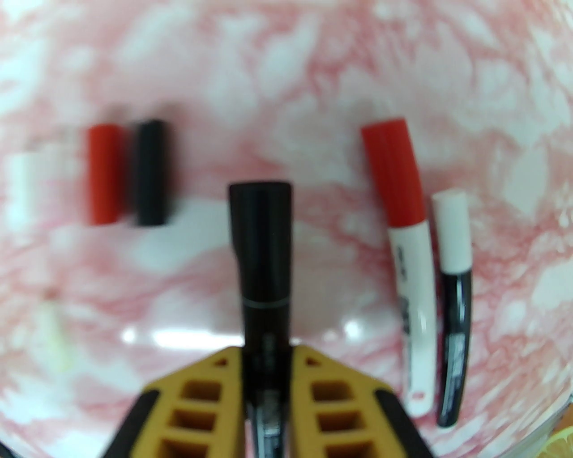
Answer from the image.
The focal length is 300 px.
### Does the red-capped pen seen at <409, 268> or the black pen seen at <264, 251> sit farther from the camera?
the red-capped pen

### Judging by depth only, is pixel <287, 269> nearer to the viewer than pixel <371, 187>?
yep

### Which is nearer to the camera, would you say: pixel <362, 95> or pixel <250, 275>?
pixel <250, 275>

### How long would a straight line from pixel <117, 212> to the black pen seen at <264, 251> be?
about 6.4 cm

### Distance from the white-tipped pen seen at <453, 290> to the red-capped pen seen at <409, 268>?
about 2.7 cm

